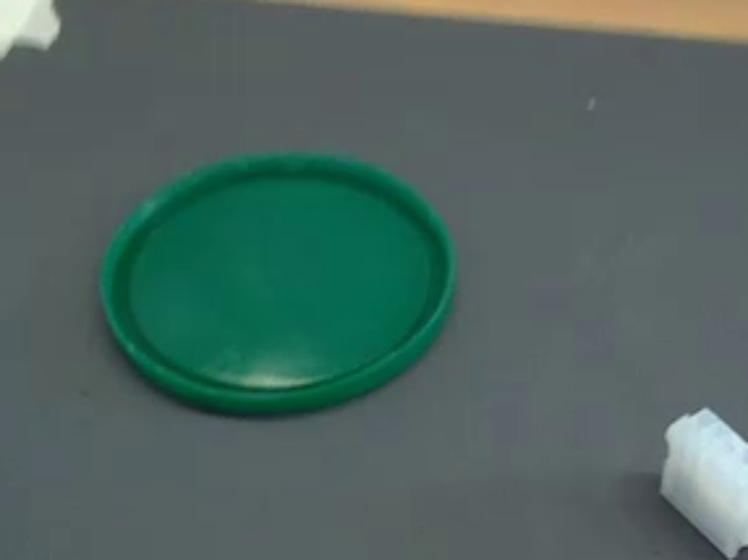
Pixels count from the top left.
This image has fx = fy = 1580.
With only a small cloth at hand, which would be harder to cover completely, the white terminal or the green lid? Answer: the green lid
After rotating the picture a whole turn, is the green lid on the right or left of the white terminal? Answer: left
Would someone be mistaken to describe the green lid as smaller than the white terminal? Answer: yes
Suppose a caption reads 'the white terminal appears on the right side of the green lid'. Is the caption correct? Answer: yes
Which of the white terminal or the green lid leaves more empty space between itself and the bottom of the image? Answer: the green lid
